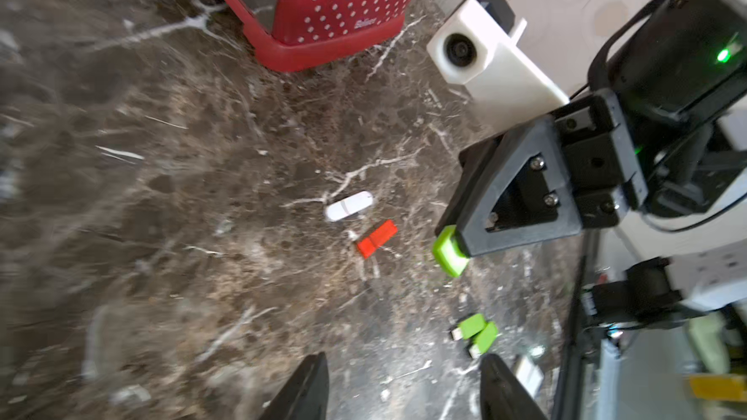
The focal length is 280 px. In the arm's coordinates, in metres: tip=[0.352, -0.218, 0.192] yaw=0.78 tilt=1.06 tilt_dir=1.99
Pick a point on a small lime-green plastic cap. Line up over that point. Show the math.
Small lime-green plastic cap: at (448, 254)
Going straight down, the gripper lands at: (281, 369)
Error right in the image ≈ 0.032 m
Error up in the image ≈ 0.045 m
Image right, in the arm's axes = (cos(yaw), sin(yaw)) = (cos(0.78), sin(0.78)) = (0.711, 0.703)
Image up, in the arm's axes = (-sin(yaw), cos(yaw)) = (-0.703, 0.711)
Move = error right · image right + error up · image up = 0.032 · (0.711, 0.703) + 0.045 · (-0.703, 0.711) = (-0.009, 0.054) m
Target = tip + move = (0.352, -0.218) + (-0.009, 0.054) = (0.343, -0.164) m
Distance to move = √((-0.009)² + 0.054²) = 0.055 m
Lined up before the move (within 0.02 m)? 0.055 ≥ 0.02, so no
